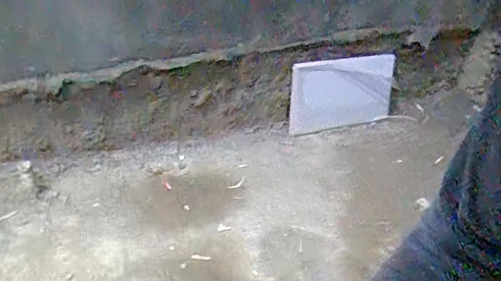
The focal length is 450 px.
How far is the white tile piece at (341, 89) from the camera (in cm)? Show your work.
Edges: (290, 99), (391, 89)
Actual size ≈ 30.2 cm
Size in the image = sqrt((391 - 290)^2 + (99 - 89)^2) = 101 px
Distance from the camera = focal length * actual size / size in the image = 450 * 30.2 / 101 = 134.6 cm
